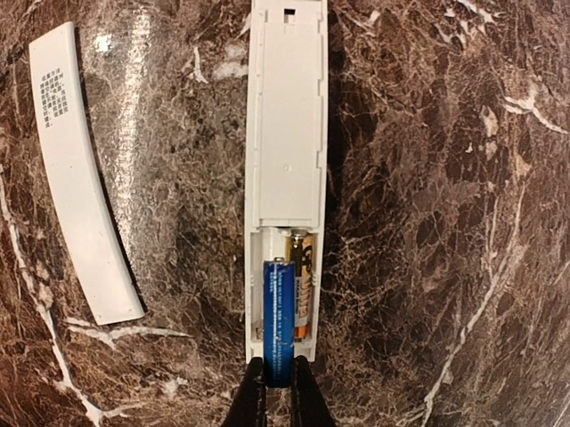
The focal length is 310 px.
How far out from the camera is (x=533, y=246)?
5.72 inches

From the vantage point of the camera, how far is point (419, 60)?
0.408ft

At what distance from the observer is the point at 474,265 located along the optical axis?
0.468ft

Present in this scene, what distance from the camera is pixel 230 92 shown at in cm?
12.1

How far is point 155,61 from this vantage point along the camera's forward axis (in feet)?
0.383

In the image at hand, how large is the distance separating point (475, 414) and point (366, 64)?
253 mm

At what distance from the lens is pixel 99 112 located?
0.118m

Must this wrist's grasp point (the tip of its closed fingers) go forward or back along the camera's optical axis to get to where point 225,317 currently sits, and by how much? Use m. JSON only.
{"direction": "forward", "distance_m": 0.043}

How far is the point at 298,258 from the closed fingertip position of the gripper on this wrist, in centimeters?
4.1

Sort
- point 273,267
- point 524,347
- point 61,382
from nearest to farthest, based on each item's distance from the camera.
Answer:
1. point 273,267
2. point 61,382
3. point 524,347

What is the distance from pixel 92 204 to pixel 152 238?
0.107ft

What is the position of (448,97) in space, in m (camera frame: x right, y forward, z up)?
(0.086, 0.128, 0.058)

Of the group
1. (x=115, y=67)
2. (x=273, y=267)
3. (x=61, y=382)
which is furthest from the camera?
(x=61, y=382)

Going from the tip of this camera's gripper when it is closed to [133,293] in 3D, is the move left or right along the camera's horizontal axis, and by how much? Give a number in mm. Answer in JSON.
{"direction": "left", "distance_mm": 67}

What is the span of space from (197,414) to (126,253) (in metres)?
0.100

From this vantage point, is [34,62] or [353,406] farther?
[353,406]

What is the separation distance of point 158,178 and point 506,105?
18.6cm

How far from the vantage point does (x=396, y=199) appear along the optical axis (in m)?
0.134

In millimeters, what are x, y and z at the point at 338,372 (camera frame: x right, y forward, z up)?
(33, 146, -84)

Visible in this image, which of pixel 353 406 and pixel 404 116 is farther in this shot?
pixel 353 406

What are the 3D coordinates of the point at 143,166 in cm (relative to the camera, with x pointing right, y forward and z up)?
(-5.8, 12.3, 2.1)

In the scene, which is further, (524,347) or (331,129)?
(524,347)

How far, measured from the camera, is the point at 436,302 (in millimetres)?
144

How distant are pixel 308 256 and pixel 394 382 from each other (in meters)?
0.106

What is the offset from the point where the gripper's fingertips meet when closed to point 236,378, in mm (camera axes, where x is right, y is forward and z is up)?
(-21, 48, -33)

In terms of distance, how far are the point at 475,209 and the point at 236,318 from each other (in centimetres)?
13.4

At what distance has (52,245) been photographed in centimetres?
12.5
